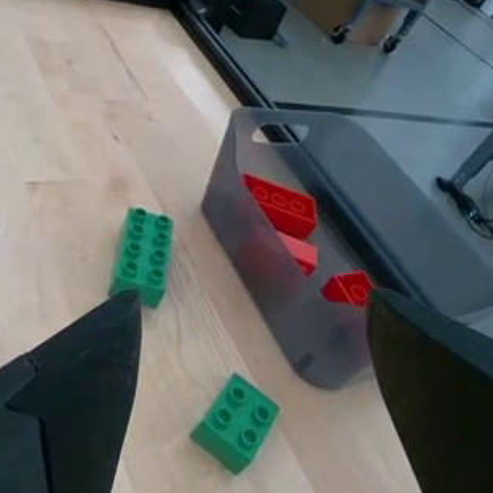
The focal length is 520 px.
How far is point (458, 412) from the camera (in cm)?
7.3
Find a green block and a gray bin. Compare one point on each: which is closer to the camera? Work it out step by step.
Green block: at (144, 256), depth ~ 31.9 cm
Gray bin: at (391, 235), depth ~ 40.6 cm
Depths: 31.9 < 40.6
Closer to the camera: green block
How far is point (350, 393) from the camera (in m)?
0.33
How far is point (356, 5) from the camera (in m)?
3.37
